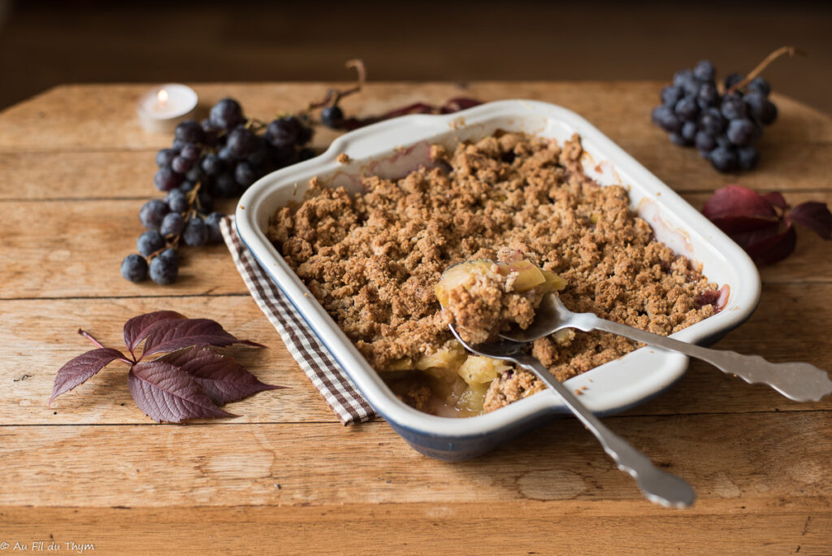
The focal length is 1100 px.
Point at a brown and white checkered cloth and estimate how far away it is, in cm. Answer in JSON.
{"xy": [298, 335], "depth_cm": 61.4}
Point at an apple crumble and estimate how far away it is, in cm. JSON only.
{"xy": [466, 226], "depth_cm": 63.4}
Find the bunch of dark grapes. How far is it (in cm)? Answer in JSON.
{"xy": [206, 181], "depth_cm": 71.4}
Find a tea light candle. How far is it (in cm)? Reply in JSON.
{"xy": [166, 106], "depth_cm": 79.1}
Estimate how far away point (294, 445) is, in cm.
57.3
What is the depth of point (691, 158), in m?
0.765
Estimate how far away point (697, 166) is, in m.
0.758
